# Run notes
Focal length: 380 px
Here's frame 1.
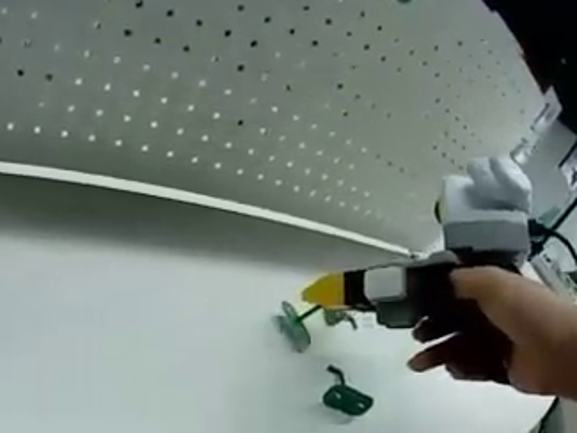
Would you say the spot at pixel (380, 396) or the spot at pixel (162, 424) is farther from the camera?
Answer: The spot at pixel (380, 396).
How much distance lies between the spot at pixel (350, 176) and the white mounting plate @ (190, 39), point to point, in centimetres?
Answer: 25.1 cm.
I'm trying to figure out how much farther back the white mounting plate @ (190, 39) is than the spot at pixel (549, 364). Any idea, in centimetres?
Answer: 10.3 cm.
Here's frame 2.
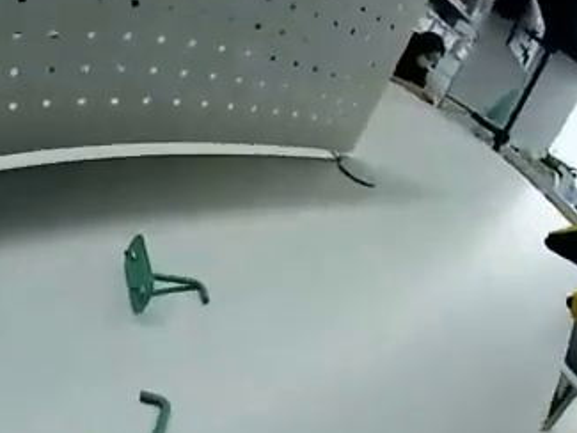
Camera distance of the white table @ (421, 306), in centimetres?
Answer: 28.3 cm.
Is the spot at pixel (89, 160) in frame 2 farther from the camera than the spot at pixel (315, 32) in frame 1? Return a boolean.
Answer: False
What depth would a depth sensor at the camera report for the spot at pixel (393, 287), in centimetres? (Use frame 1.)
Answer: 24.8 cm.
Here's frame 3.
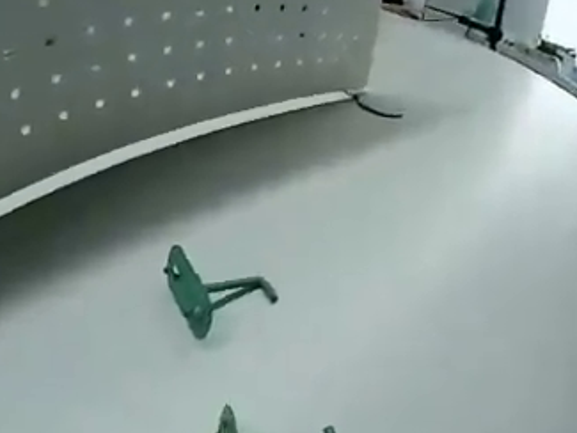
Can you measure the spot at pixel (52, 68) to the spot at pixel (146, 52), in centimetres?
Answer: 6.3 cm.
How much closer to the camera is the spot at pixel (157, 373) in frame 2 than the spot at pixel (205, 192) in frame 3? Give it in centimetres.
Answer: 8.0 cm.
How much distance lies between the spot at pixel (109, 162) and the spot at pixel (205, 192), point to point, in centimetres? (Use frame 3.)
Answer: 8.2 cm.
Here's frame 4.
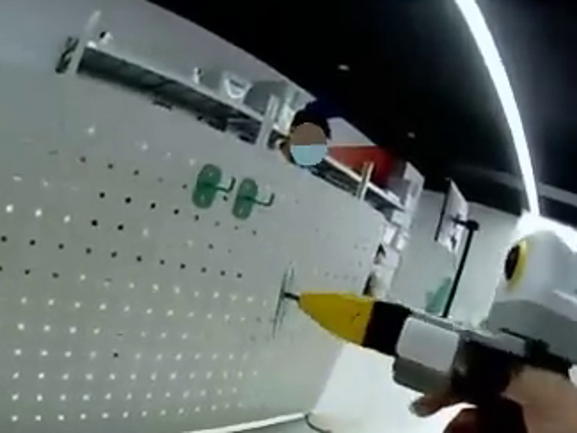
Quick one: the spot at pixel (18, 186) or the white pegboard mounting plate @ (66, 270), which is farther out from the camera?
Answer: The white pegboard mounting plate @ (66, 270).
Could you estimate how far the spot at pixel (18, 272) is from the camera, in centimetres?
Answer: 25.3 cm.
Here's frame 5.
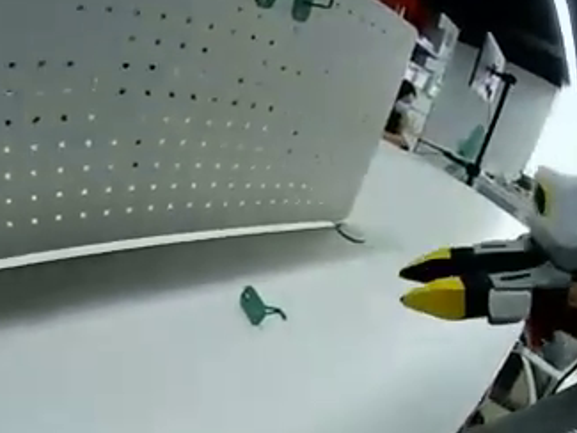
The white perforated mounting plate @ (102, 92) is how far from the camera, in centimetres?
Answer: 29.9 cm.
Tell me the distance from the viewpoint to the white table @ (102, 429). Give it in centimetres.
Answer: 20.2 cm.
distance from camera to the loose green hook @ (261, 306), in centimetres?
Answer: 35.6 cm.
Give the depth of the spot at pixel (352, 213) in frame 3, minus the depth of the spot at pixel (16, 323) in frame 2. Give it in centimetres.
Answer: 9.6 cm.
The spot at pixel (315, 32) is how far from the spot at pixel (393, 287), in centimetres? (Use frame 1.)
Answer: 23.4 cm.
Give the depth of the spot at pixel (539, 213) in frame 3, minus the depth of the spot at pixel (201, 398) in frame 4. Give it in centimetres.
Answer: -12.9 cm.
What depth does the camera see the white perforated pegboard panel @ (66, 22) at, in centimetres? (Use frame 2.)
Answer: 19.2 cm.
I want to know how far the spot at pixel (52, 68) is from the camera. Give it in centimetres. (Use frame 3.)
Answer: 18.0 cm.
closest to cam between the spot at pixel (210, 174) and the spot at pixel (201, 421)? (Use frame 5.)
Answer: The spot at pixel (201, 421).
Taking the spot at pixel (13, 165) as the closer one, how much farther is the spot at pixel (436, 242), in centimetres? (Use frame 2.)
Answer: 17.1 cm.
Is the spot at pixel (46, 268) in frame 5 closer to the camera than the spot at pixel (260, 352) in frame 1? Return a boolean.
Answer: False
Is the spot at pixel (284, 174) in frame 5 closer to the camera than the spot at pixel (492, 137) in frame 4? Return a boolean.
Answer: True
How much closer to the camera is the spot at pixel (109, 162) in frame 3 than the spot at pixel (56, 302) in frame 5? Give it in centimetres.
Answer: 4.1 cm.
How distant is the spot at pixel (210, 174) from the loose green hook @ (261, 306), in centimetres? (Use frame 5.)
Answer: 16.8 cm.
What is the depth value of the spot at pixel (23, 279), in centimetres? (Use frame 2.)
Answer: 15.8 cm.
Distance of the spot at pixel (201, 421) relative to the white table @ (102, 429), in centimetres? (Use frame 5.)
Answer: 7.4 cm.
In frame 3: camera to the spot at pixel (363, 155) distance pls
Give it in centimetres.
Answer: 29.8 cm.
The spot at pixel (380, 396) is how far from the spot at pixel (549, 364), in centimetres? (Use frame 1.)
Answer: 17.6 cm.
